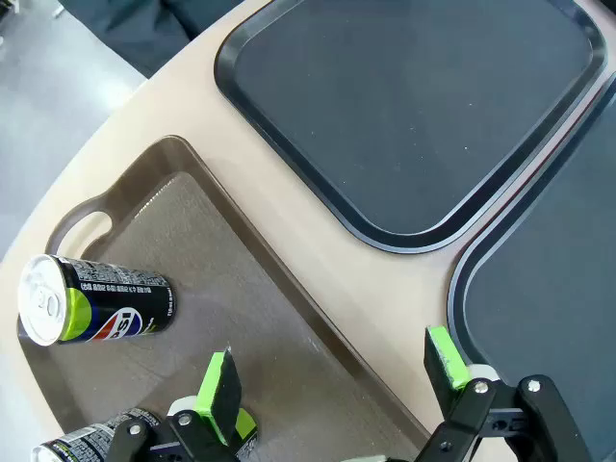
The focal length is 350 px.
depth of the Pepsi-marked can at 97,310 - 7 in
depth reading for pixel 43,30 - 50 in
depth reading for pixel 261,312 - 10 in
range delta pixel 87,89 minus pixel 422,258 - 35 in
